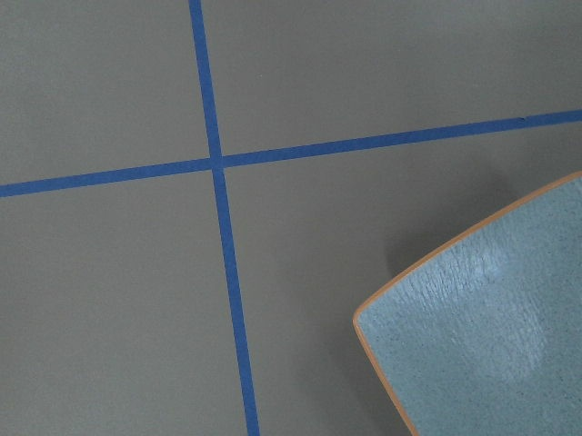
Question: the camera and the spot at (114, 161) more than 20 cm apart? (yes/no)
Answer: Yes.

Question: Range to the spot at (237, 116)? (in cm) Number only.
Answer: 35.8

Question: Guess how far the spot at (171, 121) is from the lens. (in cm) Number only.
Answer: 35.6

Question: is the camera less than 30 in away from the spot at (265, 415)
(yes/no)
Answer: Yes.

